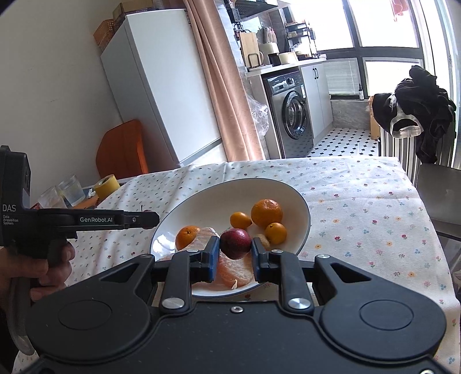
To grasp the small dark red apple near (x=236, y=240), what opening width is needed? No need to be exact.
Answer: That'd be about 0.02 meters.
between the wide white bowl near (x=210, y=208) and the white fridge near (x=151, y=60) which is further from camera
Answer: My answer is the white fridge.
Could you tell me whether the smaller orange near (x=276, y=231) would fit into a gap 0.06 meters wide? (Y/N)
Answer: Y
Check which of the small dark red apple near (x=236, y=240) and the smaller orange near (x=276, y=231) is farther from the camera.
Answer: Farther: the smaller orange
